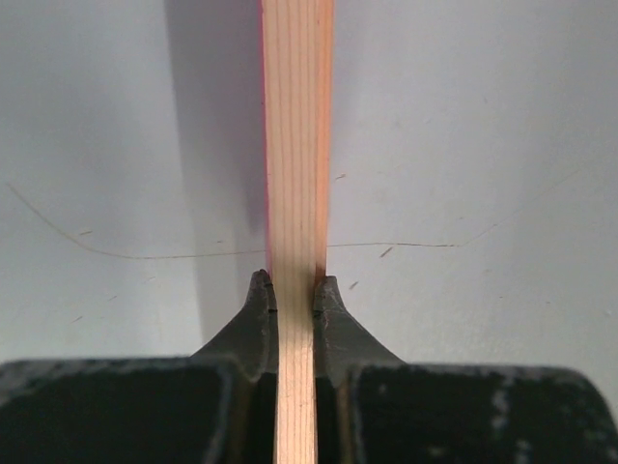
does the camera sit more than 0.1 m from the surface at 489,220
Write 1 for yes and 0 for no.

1

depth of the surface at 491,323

0.191 m

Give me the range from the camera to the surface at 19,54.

0.126 m

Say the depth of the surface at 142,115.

0.138 m

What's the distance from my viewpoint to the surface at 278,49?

0.100 m

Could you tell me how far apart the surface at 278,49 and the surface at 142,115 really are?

0.062 m

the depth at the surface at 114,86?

0.133 m

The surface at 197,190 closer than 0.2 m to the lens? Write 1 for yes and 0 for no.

1

